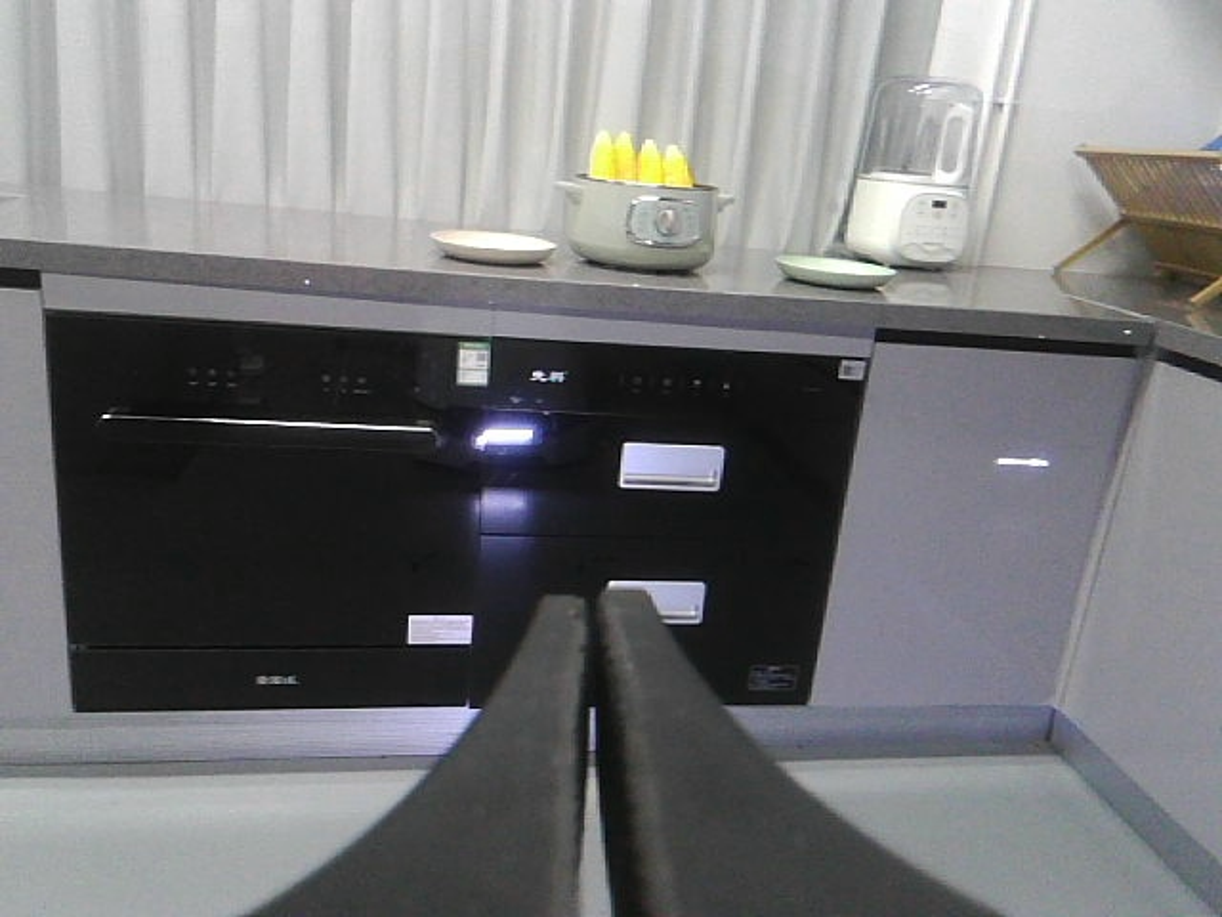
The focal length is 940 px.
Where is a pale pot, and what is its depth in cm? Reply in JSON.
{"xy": [646, 224], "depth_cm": 143.7}
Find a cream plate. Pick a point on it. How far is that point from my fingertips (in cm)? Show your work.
Where the fingertips would meet: at (591, 655), depth ≈ 12.0 cm
Cream plate: at (495, 245), depth ≈ 151.7 cm
Forward = object depth - fingertip depth = 151.7 - 12.0 = 139.7 cm
Right of the fingertips ≈ -15.0 cm
Down from the fingertips ≈ -31.0 cm
Total distance = √(forward² + right² + down²) = √(139.7² + (-15.0)² + (-31.0)²) = 143.9 cm
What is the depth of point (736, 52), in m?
1.900
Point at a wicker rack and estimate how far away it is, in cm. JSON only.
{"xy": [1161, 201], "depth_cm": 195.5}
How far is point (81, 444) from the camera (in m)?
1.299
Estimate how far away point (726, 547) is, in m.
1.505
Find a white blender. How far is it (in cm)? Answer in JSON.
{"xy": [911, 174], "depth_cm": 189.1}
